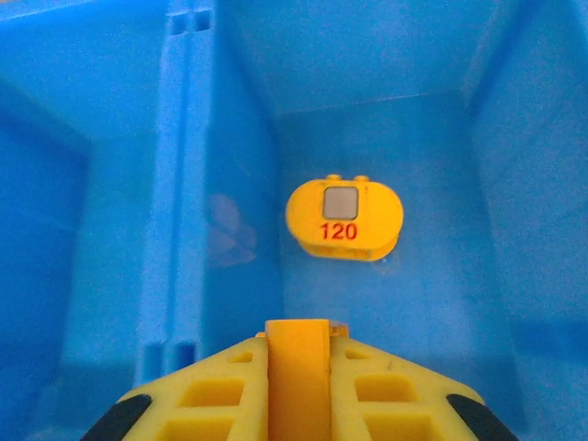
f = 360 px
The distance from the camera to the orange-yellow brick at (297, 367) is 7.6 centimeters.
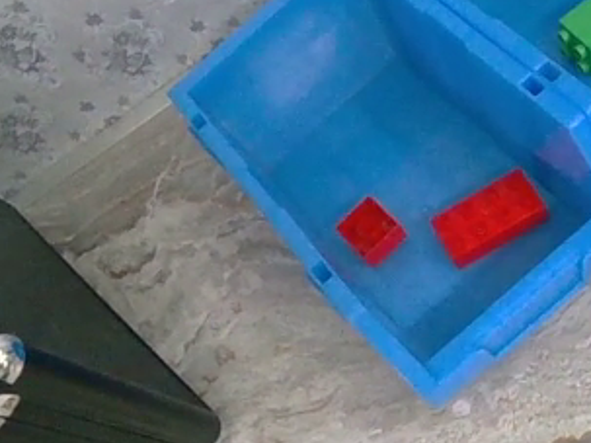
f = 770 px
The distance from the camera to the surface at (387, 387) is 46.9 centimeters.
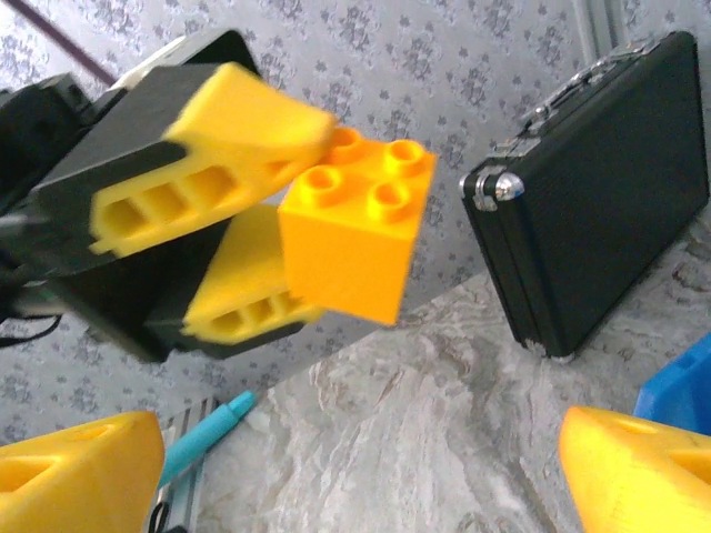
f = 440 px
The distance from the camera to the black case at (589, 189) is 37.7 centimeters.
